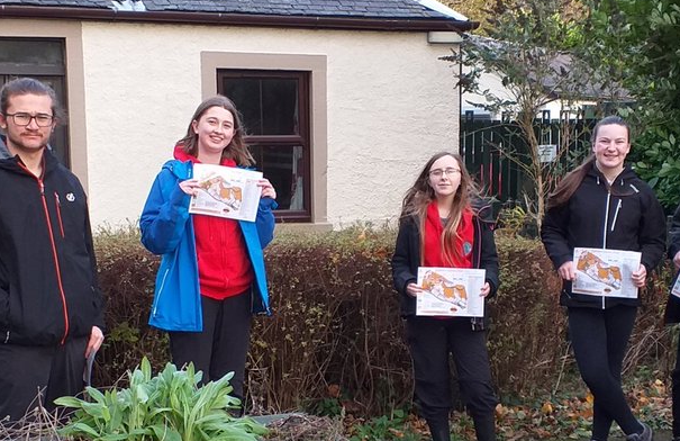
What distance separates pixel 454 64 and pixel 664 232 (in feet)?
23.5

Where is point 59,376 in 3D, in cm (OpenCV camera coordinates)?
(-114, 63, 424)

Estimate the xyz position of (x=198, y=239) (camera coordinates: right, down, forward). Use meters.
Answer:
(-0.67, 0.09, 4.97)

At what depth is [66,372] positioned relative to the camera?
426 cm

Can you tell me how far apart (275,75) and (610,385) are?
24.0 ft

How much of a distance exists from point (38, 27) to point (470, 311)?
7.12m

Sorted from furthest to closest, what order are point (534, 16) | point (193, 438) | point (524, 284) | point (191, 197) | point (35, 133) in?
1. point (534, 16)
2. point (524, 284)
3. point (191, 197)
4. point (35, 133)
5. point (193, 438)

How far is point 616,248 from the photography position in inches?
227

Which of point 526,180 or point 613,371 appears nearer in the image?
point 613,371

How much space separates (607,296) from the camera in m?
5.68

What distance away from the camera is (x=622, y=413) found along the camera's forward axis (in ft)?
19.1

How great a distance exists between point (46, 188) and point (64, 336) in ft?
1.96

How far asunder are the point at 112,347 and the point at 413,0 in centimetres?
786

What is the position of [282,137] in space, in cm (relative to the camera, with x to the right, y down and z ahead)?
(-67, -95, 1230)

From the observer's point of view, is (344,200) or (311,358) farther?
(344,200)

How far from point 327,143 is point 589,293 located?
6893 millimetres

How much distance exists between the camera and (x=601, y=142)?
18.8 ft

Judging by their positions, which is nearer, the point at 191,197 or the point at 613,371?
the point at 191,197

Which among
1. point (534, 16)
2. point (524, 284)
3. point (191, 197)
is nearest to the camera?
point (191, 197)

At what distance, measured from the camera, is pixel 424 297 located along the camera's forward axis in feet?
17.9

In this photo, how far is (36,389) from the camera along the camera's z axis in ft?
13.6

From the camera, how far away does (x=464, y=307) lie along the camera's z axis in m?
5.49

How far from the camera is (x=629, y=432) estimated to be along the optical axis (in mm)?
5947
